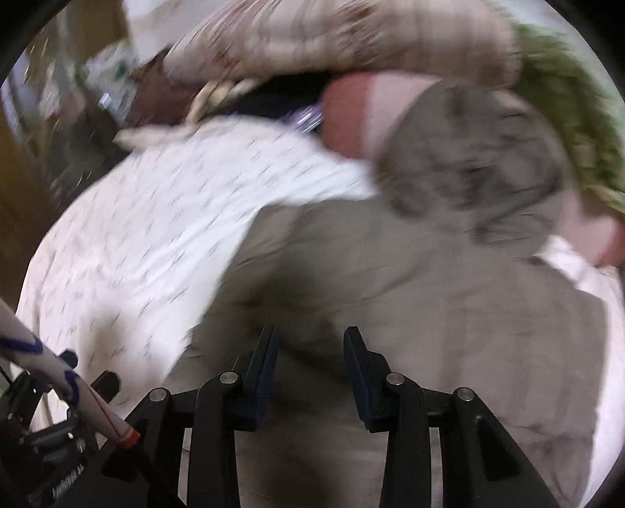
<question>Which of the surface at (140, 151) or the surface at (507, 294) is the shorter distance from the camera?</question>
<answer>The surface at (507, 294)</answer>
<question>For this image, determine the depth of the surface at (417, 113).</question>
<answer>22.7 cm</answer>
<question>At what distance from the camera does the surface at (251, 408) appear?</question>
<answer>6.7 cm</answer>
<question>How much farther than the surface at (132, 374) is the surface at (190, 226) from the camera?</question>
<answer>12.5 cm</answer>
<question>depth of the surface at (208, 230)</question>
<answer>30.3 cm</answer>
<question>Work out how far the surface at (507, 294) is from the surface at (132, 374).</question>
<answer>43.0 cm</answer>
